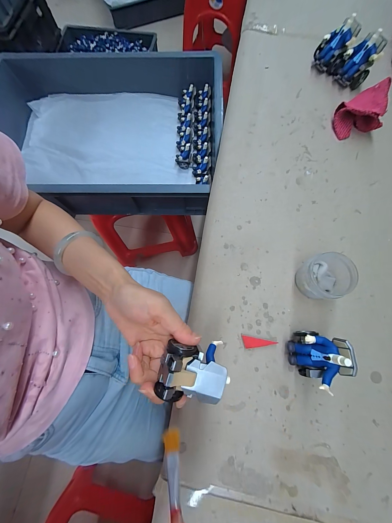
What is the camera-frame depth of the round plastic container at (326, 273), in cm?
26.0
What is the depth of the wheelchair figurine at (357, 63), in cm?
34.5
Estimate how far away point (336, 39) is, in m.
0.34
